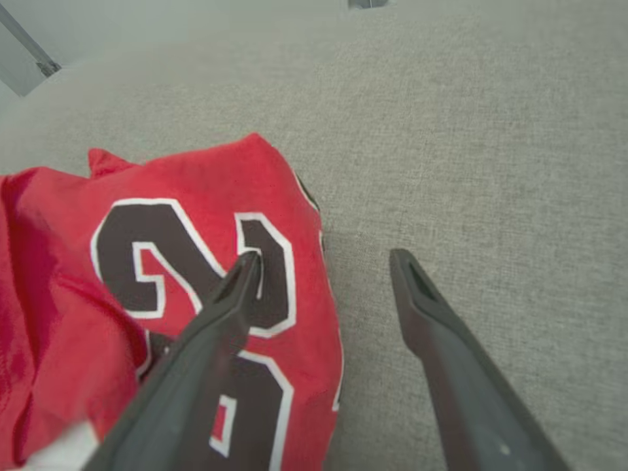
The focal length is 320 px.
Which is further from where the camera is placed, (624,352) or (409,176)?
(409,176)

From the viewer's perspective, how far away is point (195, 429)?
0.211 feet

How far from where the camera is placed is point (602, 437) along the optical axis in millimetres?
97

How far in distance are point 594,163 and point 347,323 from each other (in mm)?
133

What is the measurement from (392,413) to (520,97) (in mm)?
175

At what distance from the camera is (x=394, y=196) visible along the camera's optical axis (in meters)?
0.16

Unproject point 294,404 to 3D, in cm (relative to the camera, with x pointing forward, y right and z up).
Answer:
(9.3, -0.6, -4.9)

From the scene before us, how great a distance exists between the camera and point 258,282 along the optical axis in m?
0.10

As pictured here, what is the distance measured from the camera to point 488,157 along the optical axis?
159 millimetres

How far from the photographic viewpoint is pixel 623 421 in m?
0.10

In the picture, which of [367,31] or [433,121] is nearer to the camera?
[433,121]

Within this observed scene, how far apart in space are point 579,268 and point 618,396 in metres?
0.04

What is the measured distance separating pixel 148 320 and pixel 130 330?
0.060 feet

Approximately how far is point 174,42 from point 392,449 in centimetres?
45.0

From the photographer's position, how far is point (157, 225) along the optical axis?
11.8 centimetres

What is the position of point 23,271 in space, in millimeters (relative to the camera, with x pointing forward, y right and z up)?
(153, -141, -17)

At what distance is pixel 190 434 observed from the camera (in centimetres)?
6.2

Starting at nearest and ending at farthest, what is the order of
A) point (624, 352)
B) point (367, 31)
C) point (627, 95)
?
point (624, 352)
point (627, 95)
point (367, 31)

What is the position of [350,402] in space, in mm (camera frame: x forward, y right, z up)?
(123, 14, -64)

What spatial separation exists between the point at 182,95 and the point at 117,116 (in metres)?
0.07

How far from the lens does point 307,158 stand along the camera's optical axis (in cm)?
19.4

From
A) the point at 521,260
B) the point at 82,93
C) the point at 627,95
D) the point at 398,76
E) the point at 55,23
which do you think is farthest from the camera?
the point at 55,23
